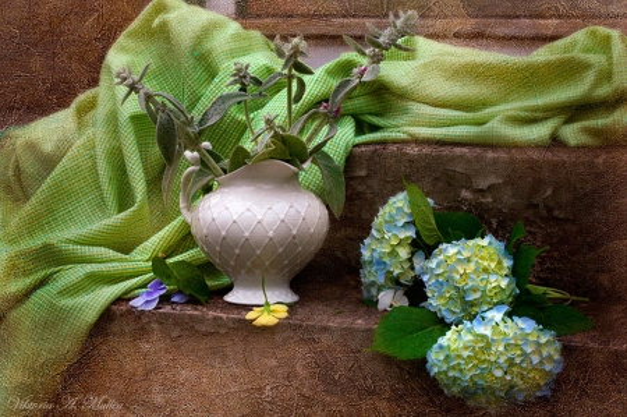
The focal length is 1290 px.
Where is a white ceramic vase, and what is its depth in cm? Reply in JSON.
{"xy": [258, 229], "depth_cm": 150.3}
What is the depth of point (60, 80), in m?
1.84
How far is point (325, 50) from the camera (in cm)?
180.7
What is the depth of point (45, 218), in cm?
170.4
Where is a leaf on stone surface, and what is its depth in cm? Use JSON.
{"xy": [555, 317], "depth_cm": 140.4}
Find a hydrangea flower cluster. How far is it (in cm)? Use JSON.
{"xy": [496, 359], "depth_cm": 132.9}
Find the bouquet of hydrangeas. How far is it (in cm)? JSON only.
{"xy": [464, 301], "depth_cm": 139.4}
